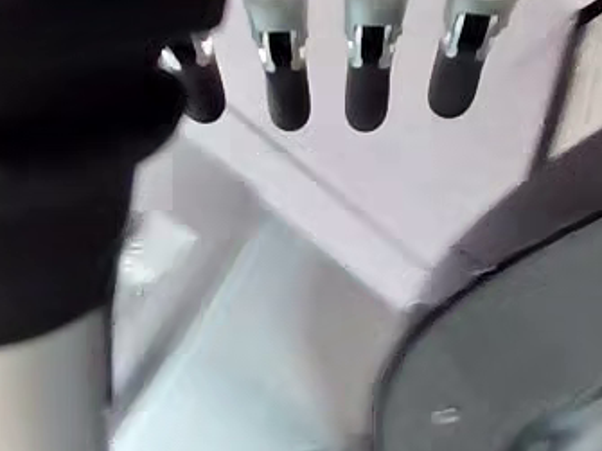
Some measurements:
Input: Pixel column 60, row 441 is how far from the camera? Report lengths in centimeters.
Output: Close to 7.8 cm.
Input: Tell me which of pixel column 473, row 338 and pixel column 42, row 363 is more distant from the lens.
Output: Pixel column 473, row 338, it's more distant.
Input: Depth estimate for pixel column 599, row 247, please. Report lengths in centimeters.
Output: 11.5 cm.
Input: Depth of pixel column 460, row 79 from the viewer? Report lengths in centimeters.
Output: It's roughly 15.7 cm from the lens.
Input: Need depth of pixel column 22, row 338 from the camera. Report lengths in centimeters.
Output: Roughly 6.8 cm from the viewpoint.
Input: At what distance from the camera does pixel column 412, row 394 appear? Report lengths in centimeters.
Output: Depth: 19.3 cm.
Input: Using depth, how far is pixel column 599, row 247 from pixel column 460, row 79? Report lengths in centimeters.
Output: Approximately 6.5 cm.
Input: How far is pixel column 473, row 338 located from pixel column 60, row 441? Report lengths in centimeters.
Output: I get 11.2 cm.
